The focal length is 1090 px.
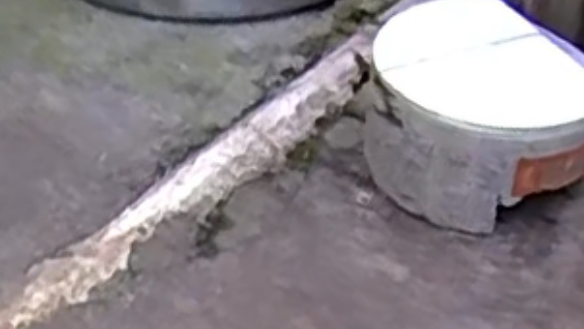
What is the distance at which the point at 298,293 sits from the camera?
1.225 meters

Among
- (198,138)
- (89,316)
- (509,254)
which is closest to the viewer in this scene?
(89,316)

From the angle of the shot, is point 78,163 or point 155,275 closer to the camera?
point 155,275

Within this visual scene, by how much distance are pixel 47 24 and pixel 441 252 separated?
0.836 meters

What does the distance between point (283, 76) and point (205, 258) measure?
1.522 feet

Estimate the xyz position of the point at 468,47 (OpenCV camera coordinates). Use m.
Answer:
(0.223, -0.147, 1.361)

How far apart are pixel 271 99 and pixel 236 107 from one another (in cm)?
5.7

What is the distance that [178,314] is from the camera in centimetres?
117.5

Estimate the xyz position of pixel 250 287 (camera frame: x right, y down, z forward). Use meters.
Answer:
(-0.046, 0.137, 1.223)

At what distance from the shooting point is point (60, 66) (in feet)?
5.423

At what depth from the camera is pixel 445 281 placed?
1.244 metres

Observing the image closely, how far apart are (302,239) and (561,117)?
33.5 centimetres

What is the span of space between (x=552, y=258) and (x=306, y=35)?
668mm

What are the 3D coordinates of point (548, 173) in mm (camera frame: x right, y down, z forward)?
(298, 10, 1264)

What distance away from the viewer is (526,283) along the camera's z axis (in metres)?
1.264

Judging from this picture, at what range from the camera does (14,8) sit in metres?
1.835

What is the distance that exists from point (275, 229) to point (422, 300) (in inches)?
8.08

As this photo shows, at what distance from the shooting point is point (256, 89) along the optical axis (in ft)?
5.287

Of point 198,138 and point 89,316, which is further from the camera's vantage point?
point 198,138

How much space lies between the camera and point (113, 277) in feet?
3.977

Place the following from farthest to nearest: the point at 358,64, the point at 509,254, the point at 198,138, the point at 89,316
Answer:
the point at 358,64 > the point at 198,138 > the point at 509,254 > the point at 89,316

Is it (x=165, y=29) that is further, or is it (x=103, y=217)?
(x=165, y=29)

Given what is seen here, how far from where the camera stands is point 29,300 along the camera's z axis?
3.846 feet
